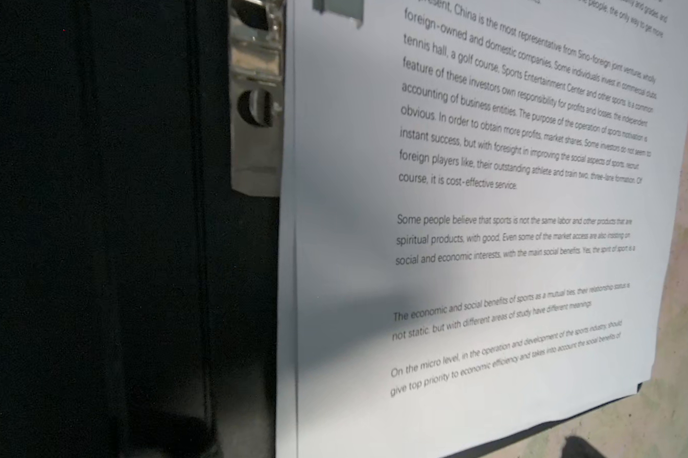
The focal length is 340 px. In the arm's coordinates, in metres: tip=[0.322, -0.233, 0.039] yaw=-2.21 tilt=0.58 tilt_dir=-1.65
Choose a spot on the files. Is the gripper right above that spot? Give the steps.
Files: pixel (495, 238)
Spot straight below the gripper: (351, 403)
Gap right in the picture ≈ 0.062 m
Gap up in the picture ≈ 0.047 m
Picture right, in the arm's axes = (cos(yaw), sin(yaw)) = (cos(-2.21), sin(-2.21)) = (-0.597, -0.803)
Picture up, in the arm's axes = (-sin(yaw), cos(yaw)) = (0.803, -0.597)
Move = gap right · picture right + gap up · picture up = 0.062 · (-0.597, -0.803) + 0.047 · (0.803, -0.597) = (0.001, -0.078) m
Goal = tip + move = (0.322, -0.233) + (0.001, -0.078) = (0.323, -0.311) m
Distance to move = √(0.001² + (-0.078)²) = 0.078 m
Lined up (within 0.02 m)? 0.078 ≥ 0.02, so no
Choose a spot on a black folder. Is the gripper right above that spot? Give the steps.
Black folder: pixel (71, 187)
Spot straight below the gripper: (351, 403)
Gap right in the picture ≈ -0.063 m
Gap up in the picture ≈ 0.066 m
Picture right, in the arm's axes = (cos(yaw), sin(yaw)) = (cos(-2.21), sin(-2.21)) = (-0.597, -0.803)
Picture up, in the arm's axes = (-sin(yaw), cos(yaw)) = (0.803, -0.597)
Move = gap right · picture right + gap up · picture up = -0.063 · (-0.597, -0.803) + 0.066 · (0.803, -0.597) = (0.091, 0.011) m
Goal = tip + move = (0.322, -0.233) + (0.091, 0.011) = (0.413, -0.222) m
Distance to move = √(0.091² + 0.011²) = 0.092 m
Lined up (within 0.02 m)? 0.092 ≥ 0.02, so no
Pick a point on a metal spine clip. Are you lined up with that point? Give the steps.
Metal spine clip: pixel (258, 80)
Spot straight below the gripper: (351, 403)
Gap right in the picture ≈ -0.024 m
Gap up in the picture ≈ 0.092 m
Picture right, in the arm's axes = (cos(yaw), sin(yaw)) = (cos(-2.21), sin(-2.21)) = (-0.597, -0.803)
Picture up, in the arm's axes = (-sin(yaw), cos(yaw)) = (0.803, -0.597)
Move = gap right · picture right + gap up · picture up = -0.024 · (-0.597, -0.803) + 0.092 · (0.803, -0.597) = (0.088, -0.036) m
Goal = tip + move = (0.322, -0.233) + (0.088, -0.036) = (0.410, -0.269) m
Distance to move = √(0.088² + (-0.036)²) = 0.095 m
Lined up (within 0.02 m)? 0.095 ≥ 0.02, so no
